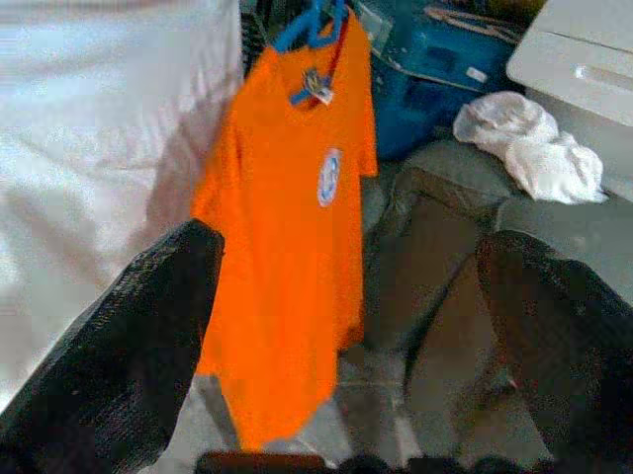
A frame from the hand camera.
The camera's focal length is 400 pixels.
Prompt: How long is the white garment at pixel (508, 125) in reality?
Response: Roughly 26.3 cm.

Prompt: Camera-wise, the white garment at pixel (508, 125) or the orange cloth at pixel (253, 167), which is closer?
Response: The orange cloth.

Prompt: Give me the direct distance from the orange cloth at pixel (253, 167) to the white garment at pixel (508, 125).
Response: Roughly 49.0 cm.

